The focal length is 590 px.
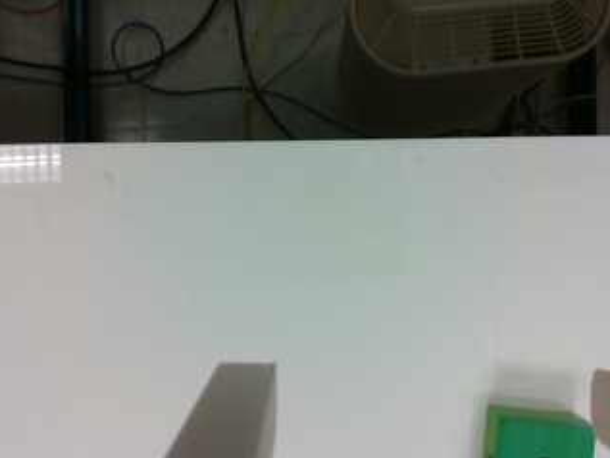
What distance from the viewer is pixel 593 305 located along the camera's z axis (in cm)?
39.6

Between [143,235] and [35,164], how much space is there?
8.7 cm

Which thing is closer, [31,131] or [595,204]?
[595,204]

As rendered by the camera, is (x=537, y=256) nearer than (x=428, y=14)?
Yes

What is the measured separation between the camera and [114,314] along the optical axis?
0.397m

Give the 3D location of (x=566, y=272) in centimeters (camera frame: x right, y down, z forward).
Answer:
(17.4, 2.9, 39.6)

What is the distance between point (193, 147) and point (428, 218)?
166mm

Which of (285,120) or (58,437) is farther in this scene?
(285,120)

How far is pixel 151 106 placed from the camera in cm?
125.2

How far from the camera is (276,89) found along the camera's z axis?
1240mm

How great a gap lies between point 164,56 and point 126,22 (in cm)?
11.1

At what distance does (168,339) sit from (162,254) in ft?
0.186

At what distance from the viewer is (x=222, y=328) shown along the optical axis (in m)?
0.396

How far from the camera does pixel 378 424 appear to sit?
15.55 inches

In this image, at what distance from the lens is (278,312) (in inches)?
15.61

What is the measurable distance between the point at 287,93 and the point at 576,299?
0.931 m

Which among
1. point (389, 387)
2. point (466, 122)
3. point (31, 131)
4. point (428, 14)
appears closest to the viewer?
point (389, 387)

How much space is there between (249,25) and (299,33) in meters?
0.107

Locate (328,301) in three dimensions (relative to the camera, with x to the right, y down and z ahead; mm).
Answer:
(16, 49, 397)

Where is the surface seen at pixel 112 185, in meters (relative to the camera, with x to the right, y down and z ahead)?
(-0.130, -0.029, 0.400)

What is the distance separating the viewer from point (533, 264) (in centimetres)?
39.7

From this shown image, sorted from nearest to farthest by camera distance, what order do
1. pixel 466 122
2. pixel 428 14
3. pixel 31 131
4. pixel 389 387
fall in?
pixel 389 387 < pixel 428 14 < pixel 466 122 < pixel 31 131

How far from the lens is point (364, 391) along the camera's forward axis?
0.395 m
